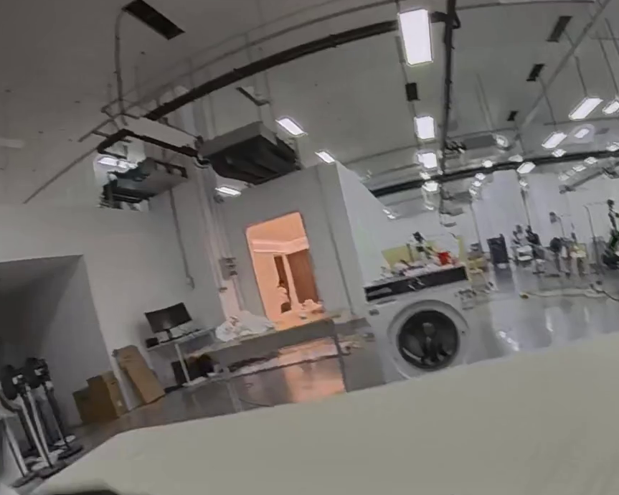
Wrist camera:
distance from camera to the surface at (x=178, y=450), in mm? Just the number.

1041

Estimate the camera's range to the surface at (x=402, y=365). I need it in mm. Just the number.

2186

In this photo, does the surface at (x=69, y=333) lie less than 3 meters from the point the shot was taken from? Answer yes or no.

no

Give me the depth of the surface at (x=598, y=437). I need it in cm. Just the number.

46.2

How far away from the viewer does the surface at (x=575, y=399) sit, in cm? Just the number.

62.6

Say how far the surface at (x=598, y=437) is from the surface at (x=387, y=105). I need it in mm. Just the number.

9632

